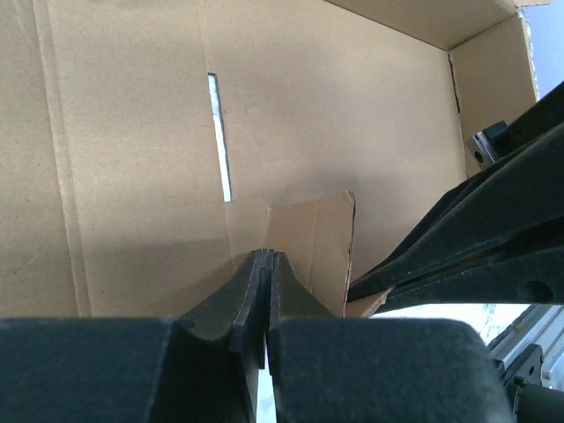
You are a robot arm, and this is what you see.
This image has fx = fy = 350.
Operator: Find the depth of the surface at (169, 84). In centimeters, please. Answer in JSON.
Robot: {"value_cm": 14.8}
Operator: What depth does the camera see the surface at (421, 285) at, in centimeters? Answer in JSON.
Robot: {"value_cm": 13.1}
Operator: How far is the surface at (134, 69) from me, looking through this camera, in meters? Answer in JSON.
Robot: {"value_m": 0.139}
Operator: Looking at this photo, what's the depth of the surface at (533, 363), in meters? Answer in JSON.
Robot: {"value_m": 0.383}
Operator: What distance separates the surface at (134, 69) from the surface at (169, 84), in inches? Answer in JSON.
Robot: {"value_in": 0.6}
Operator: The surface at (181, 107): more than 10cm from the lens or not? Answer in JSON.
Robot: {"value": true}
